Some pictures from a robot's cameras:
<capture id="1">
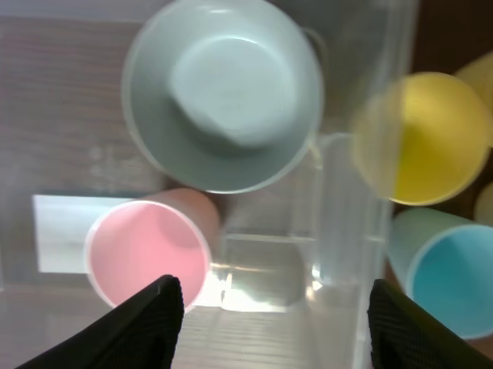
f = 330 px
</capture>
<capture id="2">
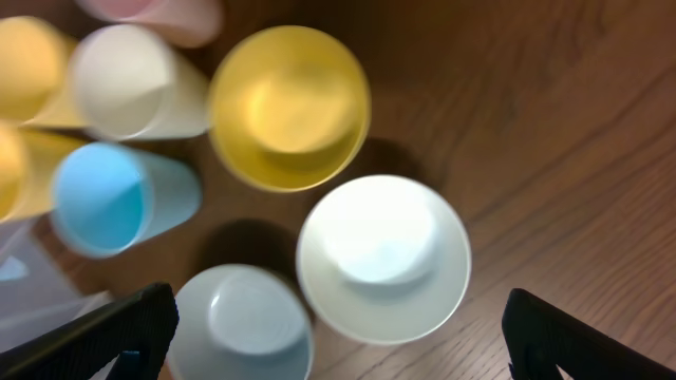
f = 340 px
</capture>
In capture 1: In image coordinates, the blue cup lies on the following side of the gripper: right.
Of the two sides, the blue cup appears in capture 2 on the left.
